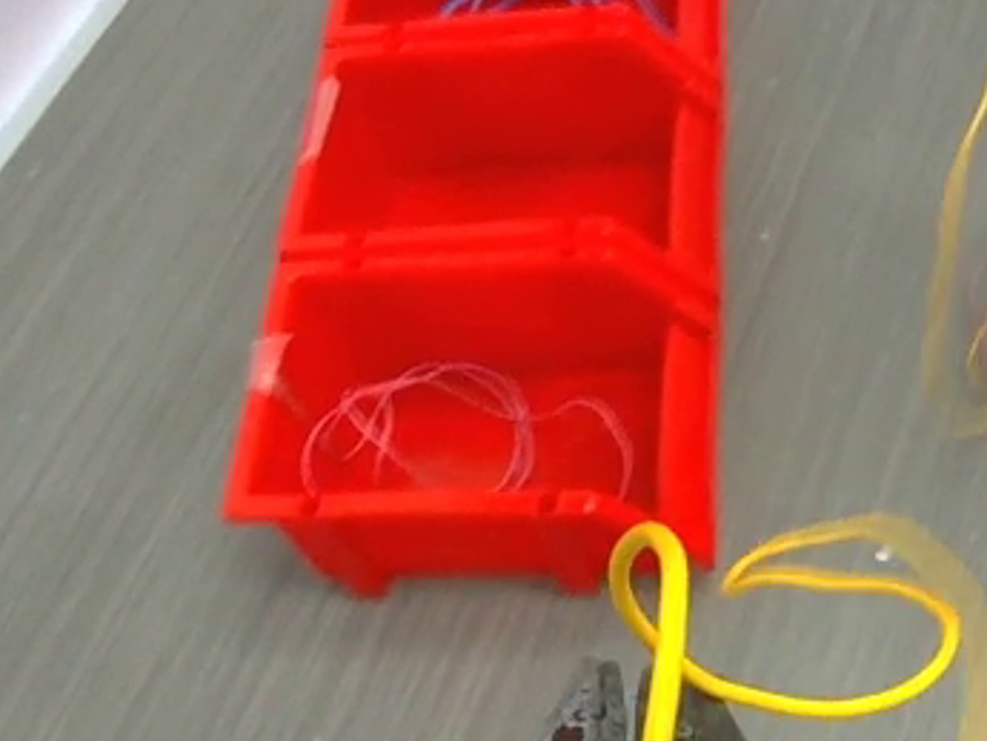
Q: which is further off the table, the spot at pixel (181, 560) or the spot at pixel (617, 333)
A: the spot at pixel (617, 333)
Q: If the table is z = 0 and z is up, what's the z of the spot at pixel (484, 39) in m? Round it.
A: 0.08m
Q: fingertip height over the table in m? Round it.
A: 0.32m
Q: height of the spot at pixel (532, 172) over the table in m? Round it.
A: 0.00m
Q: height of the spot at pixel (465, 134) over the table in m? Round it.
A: 0.03m
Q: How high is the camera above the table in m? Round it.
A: 0.46m
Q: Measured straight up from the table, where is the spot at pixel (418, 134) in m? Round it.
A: 0.03m
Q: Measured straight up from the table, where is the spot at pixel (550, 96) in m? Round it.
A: 0.05m
